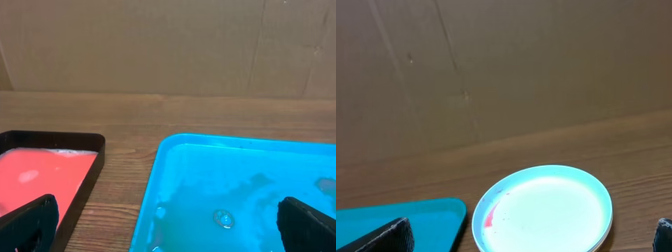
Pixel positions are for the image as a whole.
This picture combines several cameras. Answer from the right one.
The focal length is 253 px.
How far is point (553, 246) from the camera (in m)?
0.30
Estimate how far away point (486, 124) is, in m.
0.64
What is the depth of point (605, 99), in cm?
59.8
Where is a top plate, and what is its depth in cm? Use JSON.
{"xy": [546, 218], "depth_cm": 34.3}
